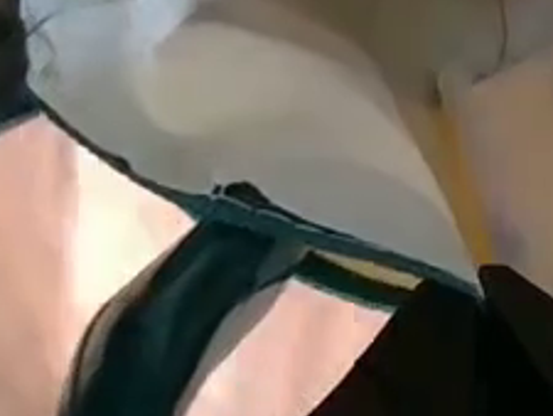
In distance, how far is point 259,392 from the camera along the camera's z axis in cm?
31.2

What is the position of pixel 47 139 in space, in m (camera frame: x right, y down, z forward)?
(-0.069, -0.022, 0.259)

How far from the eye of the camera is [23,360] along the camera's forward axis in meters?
0.311

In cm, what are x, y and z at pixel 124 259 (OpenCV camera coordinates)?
(-5.0, 1.7, 28.3)

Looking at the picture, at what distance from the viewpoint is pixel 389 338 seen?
8.1cm

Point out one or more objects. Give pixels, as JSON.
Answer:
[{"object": "thin pale strip", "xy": [451, 180]}]

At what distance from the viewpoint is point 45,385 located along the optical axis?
0.316 metres

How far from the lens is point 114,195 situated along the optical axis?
26.9cm

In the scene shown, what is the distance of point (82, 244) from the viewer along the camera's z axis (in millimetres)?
281

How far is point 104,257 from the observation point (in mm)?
283

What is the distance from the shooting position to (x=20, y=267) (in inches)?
11.36
